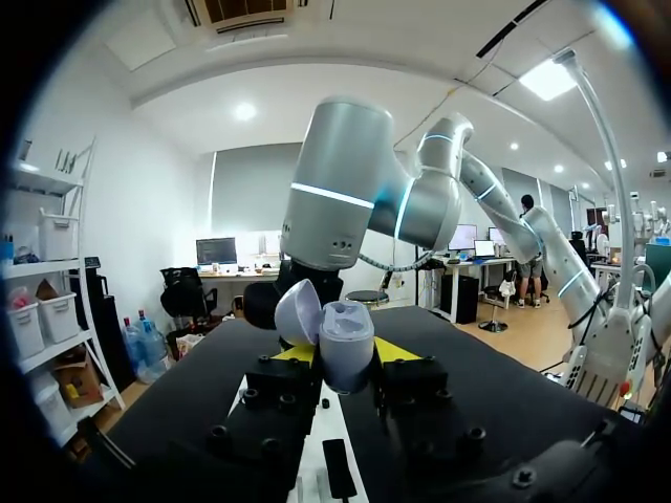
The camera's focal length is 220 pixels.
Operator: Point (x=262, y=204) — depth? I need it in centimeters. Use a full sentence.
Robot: From the lens, point (x=262, y=204) is about 275.0 centimeters away.
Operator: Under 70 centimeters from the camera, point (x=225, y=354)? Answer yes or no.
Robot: Yes.
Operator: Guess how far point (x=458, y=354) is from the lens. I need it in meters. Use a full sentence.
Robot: The distance from the camera to point (x=458, y=354) is 0.374 meters.
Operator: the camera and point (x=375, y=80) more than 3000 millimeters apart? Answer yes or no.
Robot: No.
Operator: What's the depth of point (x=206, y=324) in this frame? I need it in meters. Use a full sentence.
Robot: The estimated depth of point (x=206, y=324) from the camera is 1.876 meters.
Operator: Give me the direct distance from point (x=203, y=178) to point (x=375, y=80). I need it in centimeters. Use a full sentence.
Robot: Measured in 3D, the distance from point (x=203, y=178) to point (x=375, y=80) is 262.1 centimeters.
